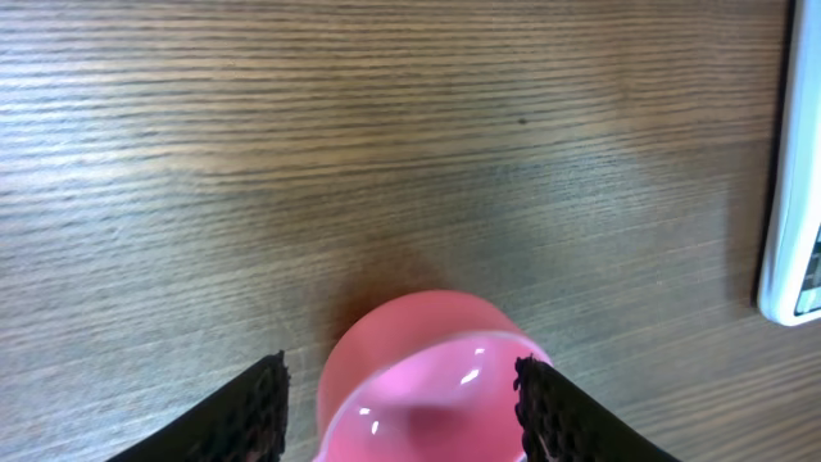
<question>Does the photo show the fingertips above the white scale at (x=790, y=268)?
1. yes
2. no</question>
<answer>2.</answer>
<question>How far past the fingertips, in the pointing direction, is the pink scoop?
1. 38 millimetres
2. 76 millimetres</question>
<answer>1.</answer>
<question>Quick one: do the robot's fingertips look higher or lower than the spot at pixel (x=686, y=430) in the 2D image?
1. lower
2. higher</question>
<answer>2.</answer>
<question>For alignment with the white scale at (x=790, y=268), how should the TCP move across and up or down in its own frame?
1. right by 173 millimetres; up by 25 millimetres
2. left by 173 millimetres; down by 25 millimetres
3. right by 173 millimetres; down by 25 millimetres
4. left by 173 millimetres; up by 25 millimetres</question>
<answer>3.</answer>
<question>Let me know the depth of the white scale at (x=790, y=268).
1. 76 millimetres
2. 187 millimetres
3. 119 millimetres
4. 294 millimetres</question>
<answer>2.</answer>
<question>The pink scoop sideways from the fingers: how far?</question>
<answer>right by 3 millimetres</answer>
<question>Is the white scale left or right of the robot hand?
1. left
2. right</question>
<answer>2.</answer>
